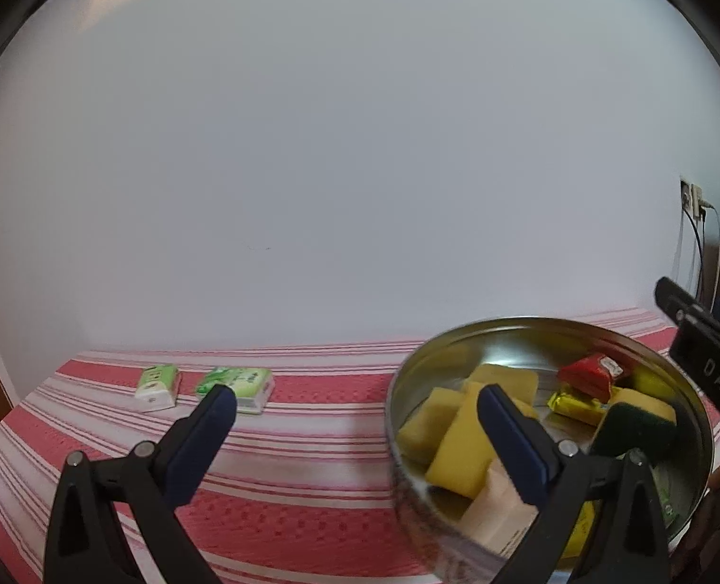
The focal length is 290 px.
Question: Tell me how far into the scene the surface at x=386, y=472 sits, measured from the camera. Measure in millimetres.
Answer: 194 millimeters.

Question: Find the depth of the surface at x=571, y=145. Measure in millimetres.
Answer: 322 millimeters.

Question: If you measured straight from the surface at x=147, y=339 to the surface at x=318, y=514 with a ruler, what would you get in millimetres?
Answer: 456 millimeters.

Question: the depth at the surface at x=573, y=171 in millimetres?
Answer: 338 millimeters.

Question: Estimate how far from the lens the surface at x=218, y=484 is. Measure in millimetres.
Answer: 175 millimeters.

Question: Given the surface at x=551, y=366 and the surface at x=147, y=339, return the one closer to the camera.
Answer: The surface at x=551, y=366.

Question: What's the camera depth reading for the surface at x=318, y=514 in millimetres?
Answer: 159 millimeters.

